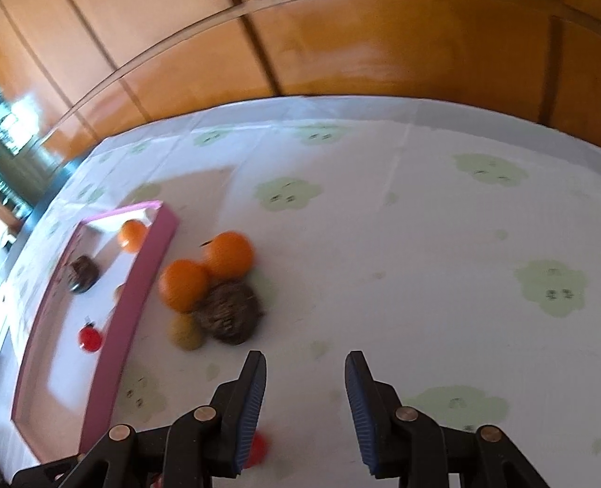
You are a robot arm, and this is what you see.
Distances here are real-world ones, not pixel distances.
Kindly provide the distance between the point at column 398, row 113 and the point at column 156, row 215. Approx. 27 cm.
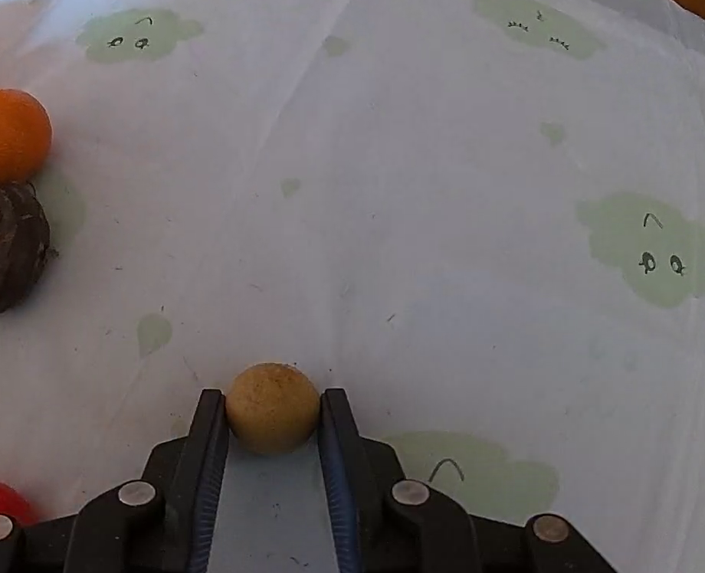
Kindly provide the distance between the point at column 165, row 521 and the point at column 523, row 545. Approx. 7 cm.
